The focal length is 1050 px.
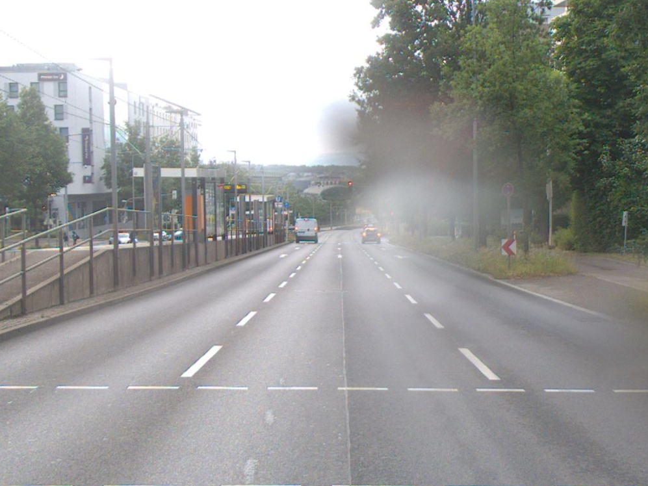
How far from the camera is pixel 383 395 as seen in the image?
1006 centimetres

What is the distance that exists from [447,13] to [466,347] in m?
35.5

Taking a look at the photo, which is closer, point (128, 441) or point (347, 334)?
point (128, 441)

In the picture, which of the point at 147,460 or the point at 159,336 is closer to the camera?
the point at 147,460

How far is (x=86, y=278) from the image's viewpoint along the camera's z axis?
21865mm

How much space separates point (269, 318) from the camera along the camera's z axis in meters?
18.7

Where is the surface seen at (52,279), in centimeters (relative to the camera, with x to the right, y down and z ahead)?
(-506, 64, 1985)

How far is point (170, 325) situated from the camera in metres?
17.2

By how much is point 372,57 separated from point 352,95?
3883 mm

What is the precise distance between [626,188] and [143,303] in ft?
99.7

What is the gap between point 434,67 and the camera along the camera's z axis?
1748 inches

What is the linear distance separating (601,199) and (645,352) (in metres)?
36.5

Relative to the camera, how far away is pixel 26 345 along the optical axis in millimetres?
14176

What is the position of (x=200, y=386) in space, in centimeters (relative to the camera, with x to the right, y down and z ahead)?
(-125, 138, 1068)

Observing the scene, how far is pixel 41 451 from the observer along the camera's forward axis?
7.44 m

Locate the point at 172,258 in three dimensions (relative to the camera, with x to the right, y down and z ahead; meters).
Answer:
(-4.70, 0.47, 32.78)

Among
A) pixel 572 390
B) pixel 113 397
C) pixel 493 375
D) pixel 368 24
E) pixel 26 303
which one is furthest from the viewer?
pixel 368 24

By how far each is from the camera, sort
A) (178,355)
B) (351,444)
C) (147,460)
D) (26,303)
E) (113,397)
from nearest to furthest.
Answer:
1. (147,460)
2. (351,444)
3. (113,397)
4. (178,355)
5. (26,303)

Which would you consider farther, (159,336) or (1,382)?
(159,336)

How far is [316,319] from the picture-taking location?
18505mm

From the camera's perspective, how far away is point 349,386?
10.6m

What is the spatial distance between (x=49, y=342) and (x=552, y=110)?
2496 cm

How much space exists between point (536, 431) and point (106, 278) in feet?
55.0
